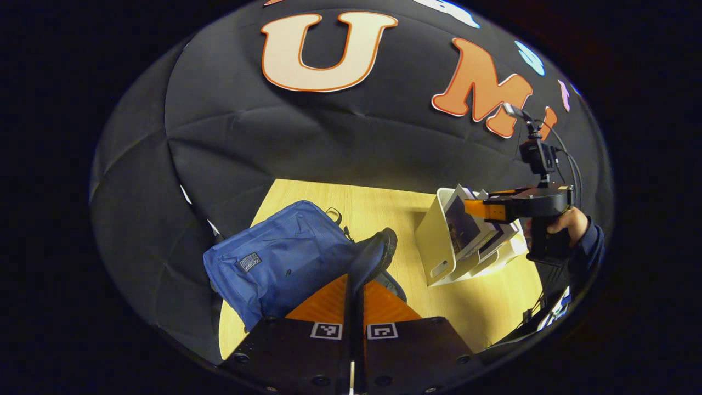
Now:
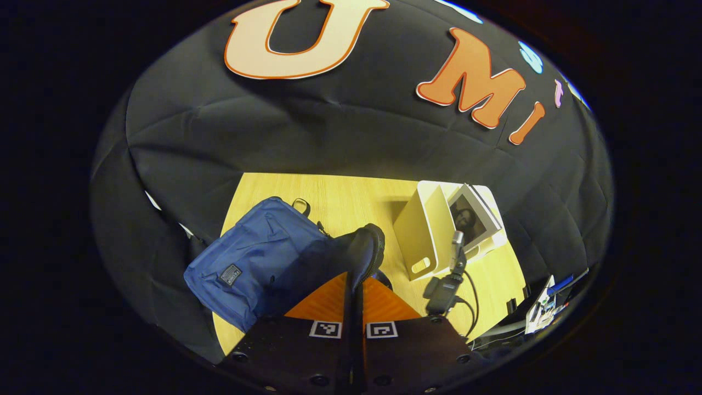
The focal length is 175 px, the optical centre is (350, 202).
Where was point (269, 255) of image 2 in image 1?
[291, 250]
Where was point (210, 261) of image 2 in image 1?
[234, 246]
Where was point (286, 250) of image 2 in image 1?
[309, 248]
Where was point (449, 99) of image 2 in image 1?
[463, 109]
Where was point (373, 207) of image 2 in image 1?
[396, 217]
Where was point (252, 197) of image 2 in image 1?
[282, 202]
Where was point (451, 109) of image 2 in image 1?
[466, 119]
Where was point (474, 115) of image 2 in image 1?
[488, 125]
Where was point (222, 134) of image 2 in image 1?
[258, 139]
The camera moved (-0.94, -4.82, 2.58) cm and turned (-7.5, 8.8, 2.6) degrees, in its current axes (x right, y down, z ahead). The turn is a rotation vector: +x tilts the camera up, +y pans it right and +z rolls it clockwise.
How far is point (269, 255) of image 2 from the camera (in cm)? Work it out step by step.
Same point in image 1: (291, 250)
Lens distortion: too large to triangulate
Depth by eye ≈ 30.7 cm
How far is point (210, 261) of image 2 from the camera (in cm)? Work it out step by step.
Same point in image 1: (234, 246)
Lens distortion: too large to triangulate
Depth by eye ≈ 23.9 cm
